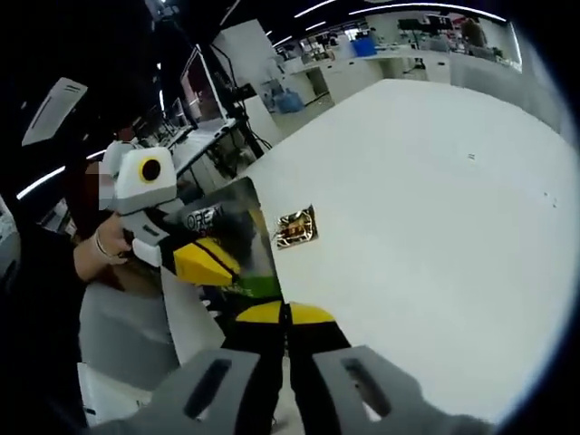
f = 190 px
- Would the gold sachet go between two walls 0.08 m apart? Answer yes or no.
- Yes
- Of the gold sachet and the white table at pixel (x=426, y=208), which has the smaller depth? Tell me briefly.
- Closer: the white table
